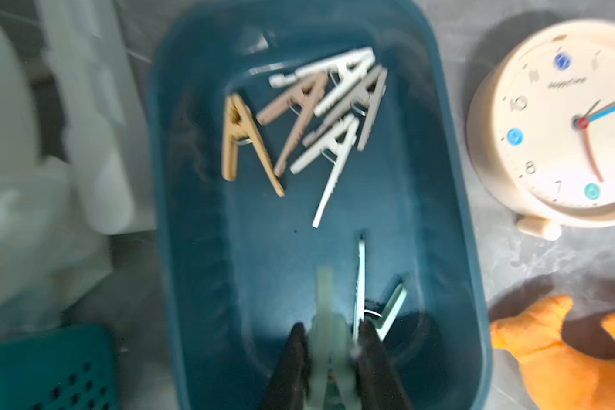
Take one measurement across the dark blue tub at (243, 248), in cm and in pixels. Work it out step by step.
True size ≈ 16.6 cm
Edges: (158, 236), (465, 199)
Size in the image = √((465 - 158)² + (236 - 199)²) = 309 px
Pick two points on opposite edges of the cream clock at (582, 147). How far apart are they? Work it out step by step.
True size ≈ 11.9 cm
Edges: (561, 23), (597, 227)
Size in the image = √((597 - 561)² + (227 - 23)²) = 207 px
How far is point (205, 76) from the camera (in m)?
0.205
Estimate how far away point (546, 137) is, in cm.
18.8
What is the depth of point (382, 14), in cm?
18.7
